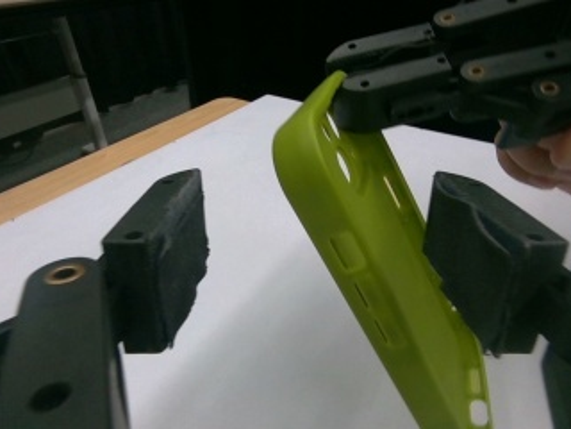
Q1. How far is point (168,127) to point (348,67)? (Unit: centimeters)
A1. ~47.3 cm

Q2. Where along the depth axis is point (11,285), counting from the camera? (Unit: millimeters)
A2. Looks like 296 mm.

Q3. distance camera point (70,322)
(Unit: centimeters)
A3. It's 6.3 cm away.

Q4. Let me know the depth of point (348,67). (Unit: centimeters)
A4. About 15.1 cm from the camera.

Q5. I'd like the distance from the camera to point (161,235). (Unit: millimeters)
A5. It's 81 mm away.

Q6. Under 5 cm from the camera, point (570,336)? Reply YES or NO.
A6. NO

